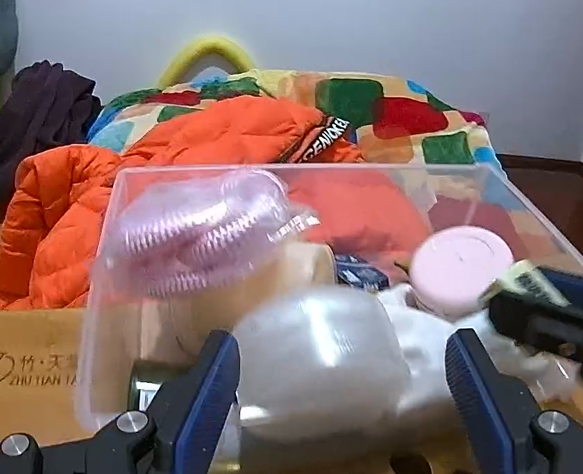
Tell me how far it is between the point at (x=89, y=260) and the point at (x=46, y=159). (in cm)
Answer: 15.5 cm
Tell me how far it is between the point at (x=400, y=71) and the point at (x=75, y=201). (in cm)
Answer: 169.2 cm
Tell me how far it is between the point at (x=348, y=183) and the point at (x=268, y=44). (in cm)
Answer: 155.0 cm
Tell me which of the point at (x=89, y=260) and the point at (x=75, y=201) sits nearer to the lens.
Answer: the point at (x=89, y=260)
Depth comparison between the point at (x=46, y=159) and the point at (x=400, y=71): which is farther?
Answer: the point at (x=400, y=71)
